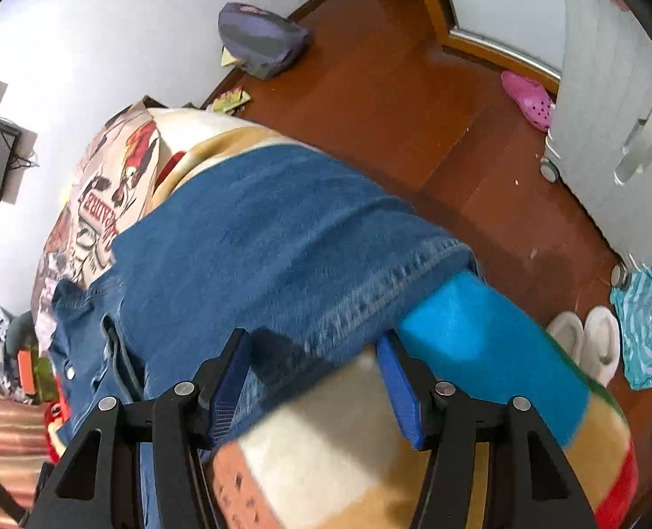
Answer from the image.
Input: what depth is the surface at <286, 393> at
Measure in centimeters. Format: JSON
Output: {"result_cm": 10.8}
Input: In three-dimensional space, how far apart are the surface at <522, 132> and the surface at <286, 393>? Measure in centimeters. Format: JSON
Output: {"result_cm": 80.2}
Input: What's the distance to the surface at <272, 424> from the camera position? Measure in centimeters. Format: JSON
Output: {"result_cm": 10.7}
Input: What is the distance between the camera and the surface at <420, 439>? Measure in centimeters. Format: JSON
Output: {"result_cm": 6.1}
Input: Tell me the distance from the viewpoint to the surface at <121, 321>. Measure in centimeters. Format: JSON
Output: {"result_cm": 17.1}
